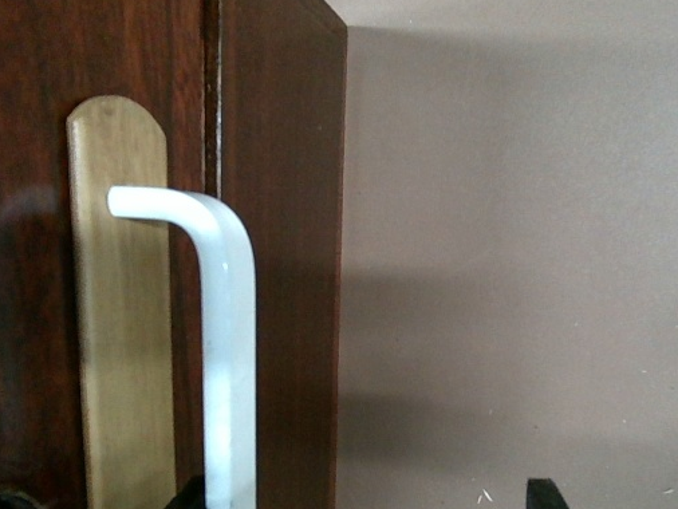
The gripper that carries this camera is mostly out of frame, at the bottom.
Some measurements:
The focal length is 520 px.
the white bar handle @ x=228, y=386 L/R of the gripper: left
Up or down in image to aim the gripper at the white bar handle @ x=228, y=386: up
